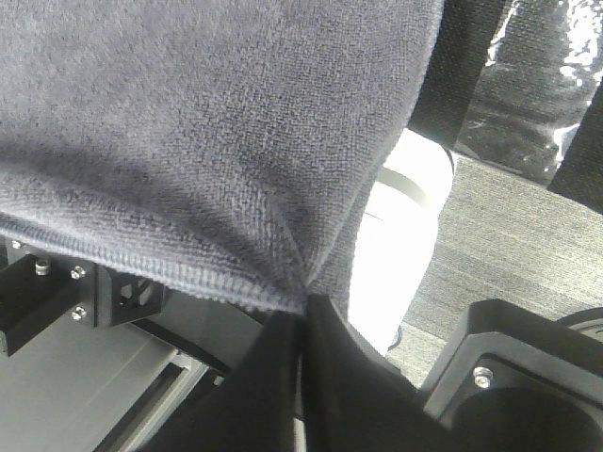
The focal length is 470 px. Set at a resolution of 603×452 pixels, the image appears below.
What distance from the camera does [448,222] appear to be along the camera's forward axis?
98.5cm

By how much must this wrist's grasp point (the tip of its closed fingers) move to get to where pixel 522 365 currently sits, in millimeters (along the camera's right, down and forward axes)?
(100, 40, 96)

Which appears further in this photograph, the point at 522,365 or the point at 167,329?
the point at 167,329

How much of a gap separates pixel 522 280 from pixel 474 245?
120 millimetres

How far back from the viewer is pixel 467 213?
960 mm

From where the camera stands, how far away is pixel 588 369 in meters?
0.206

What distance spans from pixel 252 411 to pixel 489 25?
0.186 metres

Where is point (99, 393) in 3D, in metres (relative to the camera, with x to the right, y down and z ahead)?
(-0.158, 0.144, 0.373)

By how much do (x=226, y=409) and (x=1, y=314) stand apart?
0.259 m

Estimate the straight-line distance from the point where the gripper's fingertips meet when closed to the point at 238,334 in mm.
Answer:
248

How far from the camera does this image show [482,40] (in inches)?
7.88

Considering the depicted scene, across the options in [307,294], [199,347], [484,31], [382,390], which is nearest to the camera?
[382,390]

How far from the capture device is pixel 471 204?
3.113 ft

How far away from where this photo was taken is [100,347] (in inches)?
15.54

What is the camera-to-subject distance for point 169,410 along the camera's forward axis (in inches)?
15.53

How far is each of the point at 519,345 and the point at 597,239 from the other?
81.7cm

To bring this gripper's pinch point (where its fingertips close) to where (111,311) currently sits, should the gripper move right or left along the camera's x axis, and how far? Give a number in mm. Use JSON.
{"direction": "left", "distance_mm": 127}

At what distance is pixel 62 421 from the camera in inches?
13.85

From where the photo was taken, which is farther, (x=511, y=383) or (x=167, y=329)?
(x=167, y=329)

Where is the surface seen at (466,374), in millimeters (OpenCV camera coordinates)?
(81, 81, 233)

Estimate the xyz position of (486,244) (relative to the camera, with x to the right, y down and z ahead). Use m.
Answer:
(0.381, 0.072, 0.976)

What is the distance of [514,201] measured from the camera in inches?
36.04

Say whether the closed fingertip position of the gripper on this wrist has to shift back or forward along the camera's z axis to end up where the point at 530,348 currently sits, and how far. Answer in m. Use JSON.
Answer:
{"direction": "forward", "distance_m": 0.090}

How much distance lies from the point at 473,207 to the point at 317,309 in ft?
2.987

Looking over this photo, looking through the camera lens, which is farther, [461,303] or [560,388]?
[461,303]

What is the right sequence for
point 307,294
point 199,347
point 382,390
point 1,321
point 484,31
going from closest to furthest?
point 382,390
point 307,294
point 484,31
point 1,321
point 199,347
